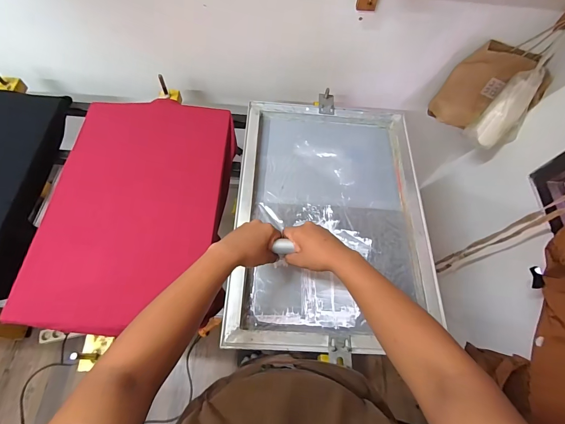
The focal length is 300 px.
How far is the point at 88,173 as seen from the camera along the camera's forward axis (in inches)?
31.48

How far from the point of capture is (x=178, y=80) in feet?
3.353

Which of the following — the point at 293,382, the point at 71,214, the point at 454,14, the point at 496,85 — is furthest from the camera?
the point at 496,85

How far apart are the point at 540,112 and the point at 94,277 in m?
1.317

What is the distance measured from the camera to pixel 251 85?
1.035 meters

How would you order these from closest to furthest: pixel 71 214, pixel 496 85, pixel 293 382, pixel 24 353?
pixel 293 382, pixel 71 214, pixel 496 85, pixel 24 353

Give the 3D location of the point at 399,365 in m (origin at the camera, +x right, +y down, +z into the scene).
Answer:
(0.153, 0.201, 0.395)

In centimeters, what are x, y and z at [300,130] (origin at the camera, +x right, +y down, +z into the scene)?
(5.1, -23.5, 86.9)

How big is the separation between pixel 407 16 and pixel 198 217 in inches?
31.22

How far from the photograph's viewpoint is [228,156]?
0.855 meters

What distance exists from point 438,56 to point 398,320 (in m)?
0.867

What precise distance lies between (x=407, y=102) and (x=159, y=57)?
2.814 ft

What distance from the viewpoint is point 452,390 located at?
1.070 feet

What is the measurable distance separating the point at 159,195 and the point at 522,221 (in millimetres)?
1087

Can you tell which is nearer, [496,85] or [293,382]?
[293,382]

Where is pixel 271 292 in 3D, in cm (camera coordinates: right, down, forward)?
(-2.4, 17.6, 65.8)

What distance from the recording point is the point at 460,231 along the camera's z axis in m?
1.266

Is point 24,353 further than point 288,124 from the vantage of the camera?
Yes

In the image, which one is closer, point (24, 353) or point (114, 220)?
point (114, 220)

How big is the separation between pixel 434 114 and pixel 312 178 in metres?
0.546

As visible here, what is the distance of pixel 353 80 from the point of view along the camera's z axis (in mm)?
997

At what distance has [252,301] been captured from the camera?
0.649 m

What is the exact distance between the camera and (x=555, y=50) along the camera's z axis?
0.863 metres
